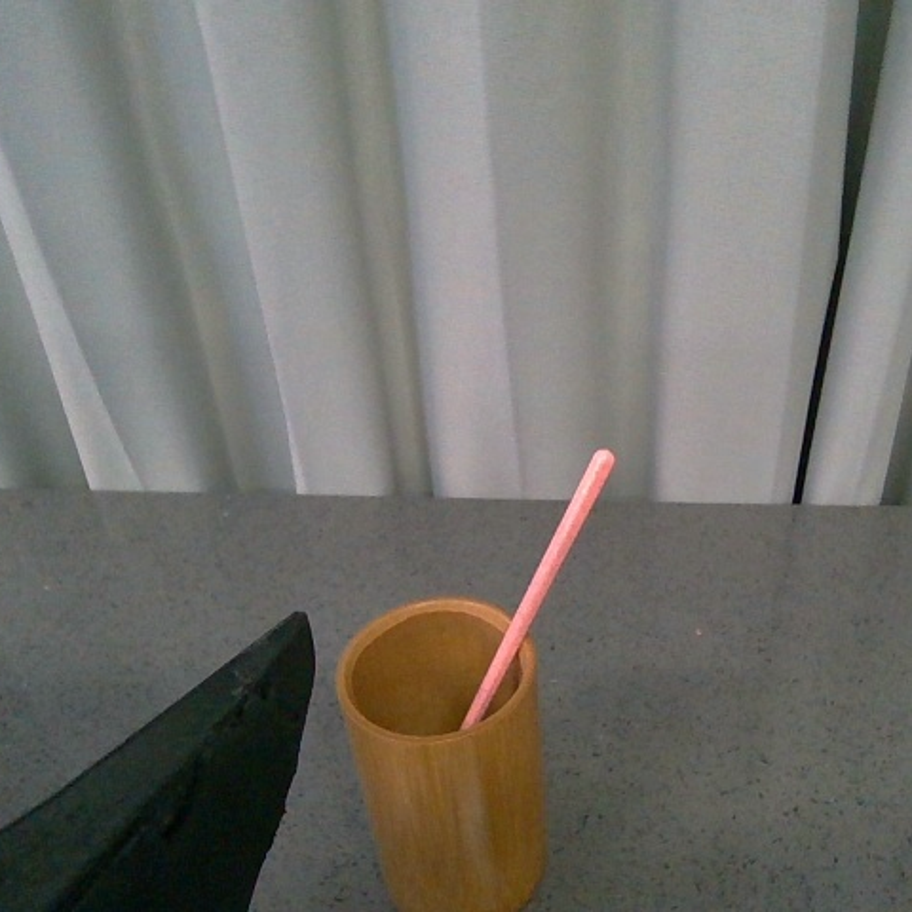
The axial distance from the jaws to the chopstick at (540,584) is 166 millimeters.
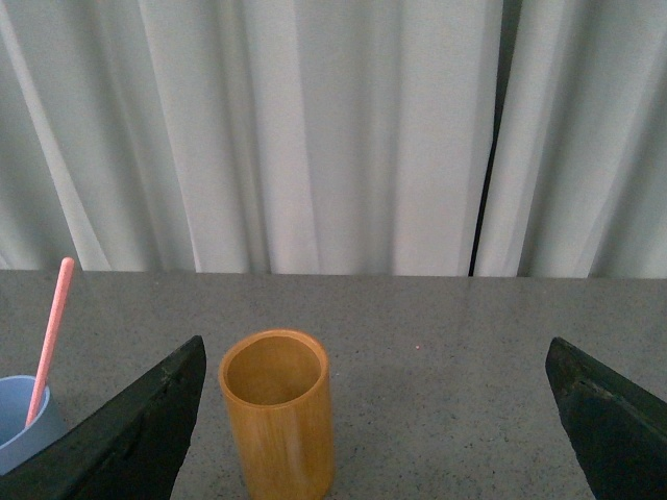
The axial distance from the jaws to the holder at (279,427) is 109 millimeters.
